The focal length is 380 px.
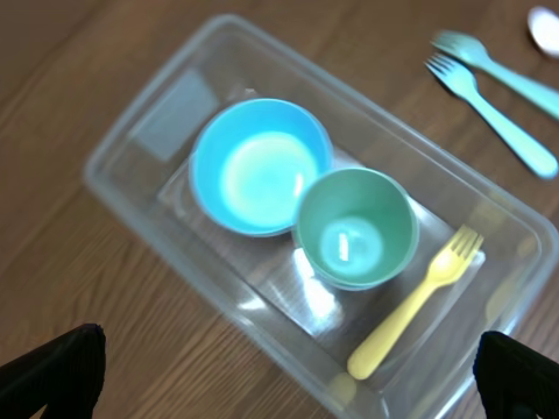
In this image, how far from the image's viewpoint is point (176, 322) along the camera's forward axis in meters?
0.370

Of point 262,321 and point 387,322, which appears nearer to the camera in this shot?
point 262,321

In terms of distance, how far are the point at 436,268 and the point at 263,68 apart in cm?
23.5

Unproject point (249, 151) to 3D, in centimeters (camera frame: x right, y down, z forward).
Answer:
(-2.9, -5.6, 37.0)

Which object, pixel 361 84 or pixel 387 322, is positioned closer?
pixel 387 322

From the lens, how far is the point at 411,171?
0.313 metres

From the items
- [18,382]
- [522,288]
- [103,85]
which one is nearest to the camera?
[18,382]

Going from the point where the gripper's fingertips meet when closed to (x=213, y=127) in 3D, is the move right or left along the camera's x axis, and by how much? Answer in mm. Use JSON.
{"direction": "left", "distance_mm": 60}

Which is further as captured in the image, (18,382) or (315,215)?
(315,215)

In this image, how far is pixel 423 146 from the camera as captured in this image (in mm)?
266

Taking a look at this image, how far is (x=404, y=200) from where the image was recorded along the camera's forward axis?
0.764ft

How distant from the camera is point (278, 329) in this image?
29.9 cm

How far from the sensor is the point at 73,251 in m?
0.406

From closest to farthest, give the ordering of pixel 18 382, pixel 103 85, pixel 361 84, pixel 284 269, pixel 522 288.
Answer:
1. pixel 18 382
2. pixel 522 288
3. pixel 284 269
4. pixel 361 84
5. pixel 103 85

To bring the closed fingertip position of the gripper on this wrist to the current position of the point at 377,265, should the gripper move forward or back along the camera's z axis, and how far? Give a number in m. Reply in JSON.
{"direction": "forward", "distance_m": 0.188}

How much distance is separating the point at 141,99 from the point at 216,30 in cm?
8.5

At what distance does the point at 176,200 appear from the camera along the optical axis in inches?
15.59

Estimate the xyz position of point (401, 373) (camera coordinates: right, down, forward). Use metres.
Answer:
(0.106, 0.142, 0.323)

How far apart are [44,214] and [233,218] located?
0.761ft

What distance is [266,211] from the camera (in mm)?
356

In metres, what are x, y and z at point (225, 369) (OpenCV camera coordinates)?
(-0.050, 0.149, 0.352)

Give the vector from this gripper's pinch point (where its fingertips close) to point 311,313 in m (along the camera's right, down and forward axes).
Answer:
(0.027, 0.062, 0.253)

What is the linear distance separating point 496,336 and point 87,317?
39.6cm

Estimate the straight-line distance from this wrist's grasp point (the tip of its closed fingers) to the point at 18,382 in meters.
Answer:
0.056

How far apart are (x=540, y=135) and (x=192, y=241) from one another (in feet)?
1.136

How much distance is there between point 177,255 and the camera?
0.287 meters

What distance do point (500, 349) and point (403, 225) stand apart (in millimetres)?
168
